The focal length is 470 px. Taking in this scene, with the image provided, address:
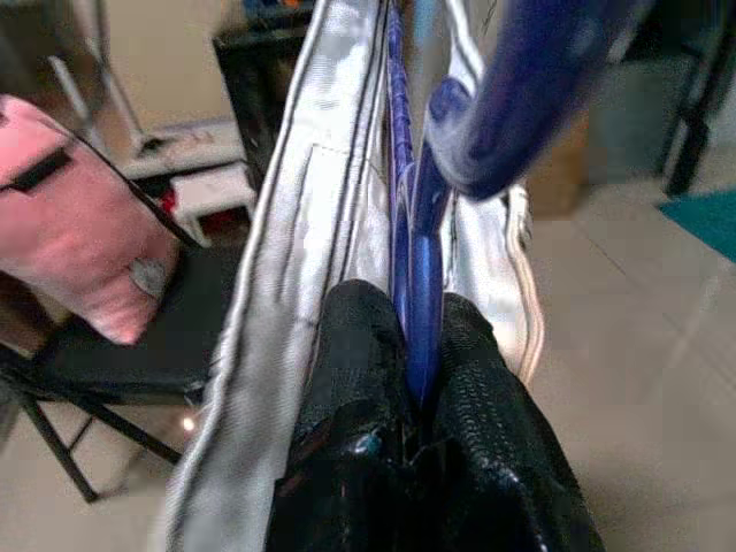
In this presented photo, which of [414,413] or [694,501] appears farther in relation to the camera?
[694,501]

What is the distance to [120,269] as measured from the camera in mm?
740

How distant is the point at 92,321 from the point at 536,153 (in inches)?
33.27

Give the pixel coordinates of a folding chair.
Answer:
(116, 357)

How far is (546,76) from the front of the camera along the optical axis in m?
0.062

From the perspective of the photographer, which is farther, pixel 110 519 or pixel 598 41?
pixel 110 519

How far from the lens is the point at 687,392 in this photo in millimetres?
912

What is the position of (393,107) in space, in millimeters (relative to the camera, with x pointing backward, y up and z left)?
(-113, 40, -6)

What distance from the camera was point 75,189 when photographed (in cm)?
67.3

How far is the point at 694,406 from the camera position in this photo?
0.893 meters

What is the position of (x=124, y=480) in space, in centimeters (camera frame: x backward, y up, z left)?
(-93.7, -42.2, 49.5)

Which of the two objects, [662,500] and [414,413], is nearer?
[414,413]

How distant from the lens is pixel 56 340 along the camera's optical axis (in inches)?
31.44

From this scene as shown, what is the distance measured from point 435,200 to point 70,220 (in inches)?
29.31

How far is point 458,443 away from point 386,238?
0.197 feet

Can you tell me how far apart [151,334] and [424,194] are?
0.806 metres

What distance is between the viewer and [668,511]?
2.637 ft

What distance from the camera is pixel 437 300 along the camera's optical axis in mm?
71
